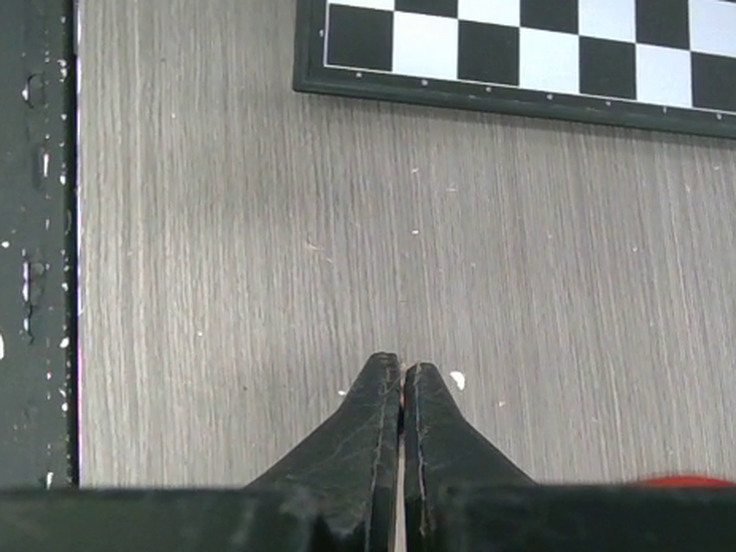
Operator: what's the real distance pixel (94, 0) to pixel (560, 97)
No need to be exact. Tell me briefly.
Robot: Close to 0.25m.
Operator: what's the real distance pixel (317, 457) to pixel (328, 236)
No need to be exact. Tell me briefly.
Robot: Close to 0.28m.
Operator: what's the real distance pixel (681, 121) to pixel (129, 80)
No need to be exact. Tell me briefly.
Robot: Close to 0.31m.
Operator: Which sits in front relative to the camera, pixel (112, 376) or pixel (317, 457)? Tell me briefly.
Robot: Pixel (317, 457), by the look of it.
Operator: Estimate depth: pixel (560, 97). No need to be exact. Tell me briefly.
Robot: 0.38m.
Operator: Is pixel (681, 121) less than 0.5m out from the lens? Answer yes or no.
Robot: Yes.
